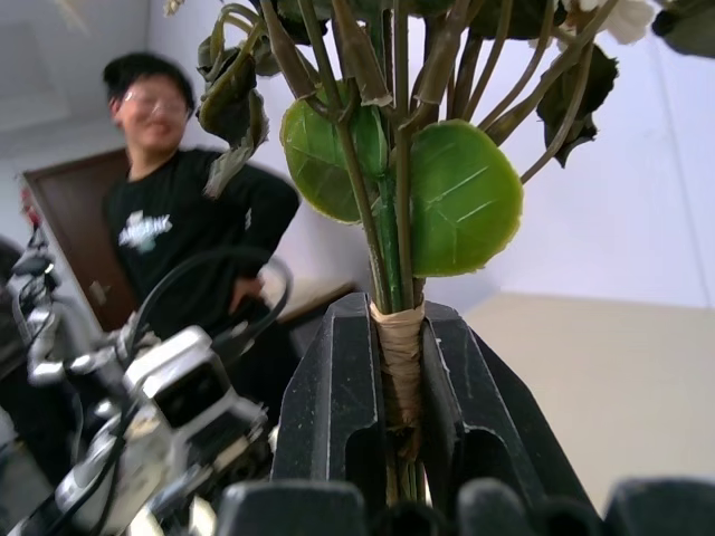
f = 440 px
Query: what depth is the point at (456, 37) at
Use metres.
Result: The point at (456, 37) sits about 0.073 m away.
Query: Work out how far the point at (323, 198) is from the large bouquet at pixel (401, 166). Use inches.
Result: Best guess: 0.7 in.
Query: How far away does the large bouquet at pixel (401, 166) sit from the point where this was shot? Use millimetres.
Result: It's 75 mm away.
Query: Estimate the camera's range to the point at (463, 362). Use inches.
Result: About 2.8 in from the camera.
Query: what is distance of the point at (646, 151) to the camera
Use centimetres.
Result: Roughly 60.6 cm from the viewpoint.
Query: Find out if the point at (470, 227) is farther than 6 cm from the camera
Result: Yes.
